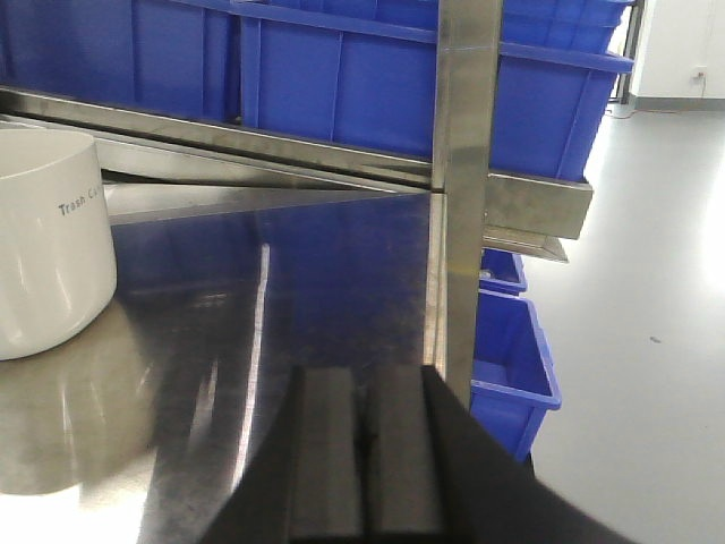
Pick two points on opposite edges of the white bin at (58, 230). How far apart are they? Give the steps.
True size ≈ 15.2 cm
Edges: (58, 129), (58, 345)
Apparent size = 345 - 129 = 216 px
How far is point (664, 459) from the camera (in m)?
1.15
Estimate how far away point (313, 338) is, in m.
0.35
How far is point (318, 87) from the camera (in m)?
0.67
